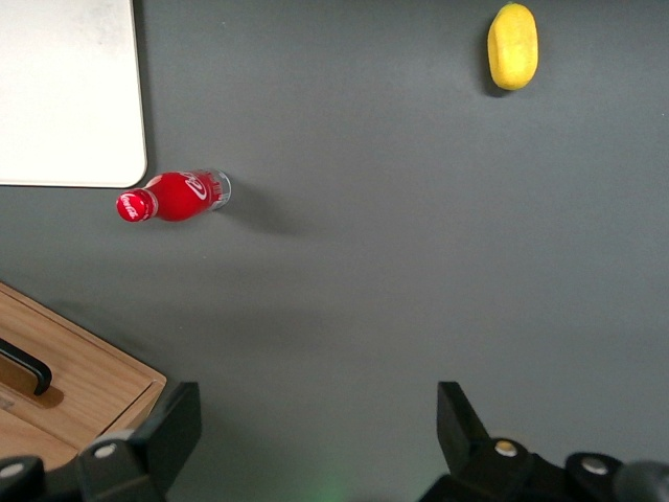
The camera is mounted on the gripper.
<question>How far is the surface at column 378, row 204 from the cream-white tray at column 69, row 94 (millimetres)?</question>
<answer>409 millimetres.</answer>
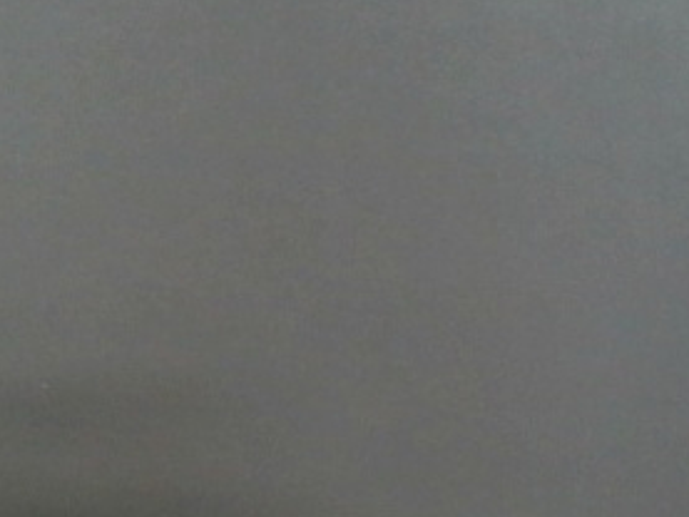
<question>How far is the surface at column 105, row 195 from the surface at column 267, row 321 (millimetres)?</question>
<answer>112 millimetres.</answer>
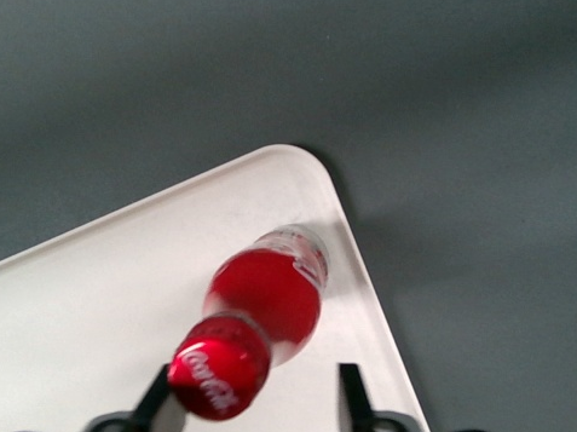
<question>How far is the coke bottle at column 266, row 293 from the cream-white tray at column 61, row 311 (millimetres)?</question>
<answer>219 millimetres.</answer>
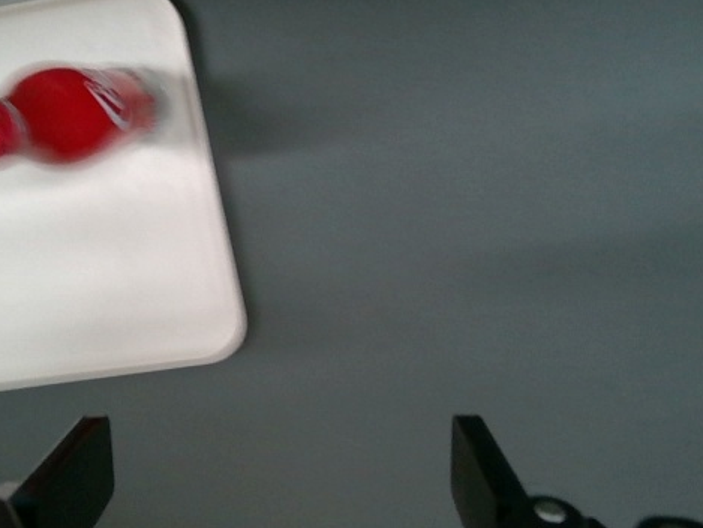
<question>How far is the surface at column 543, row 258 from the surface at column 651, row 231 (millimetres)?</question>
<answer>77 millimetres.</answer>
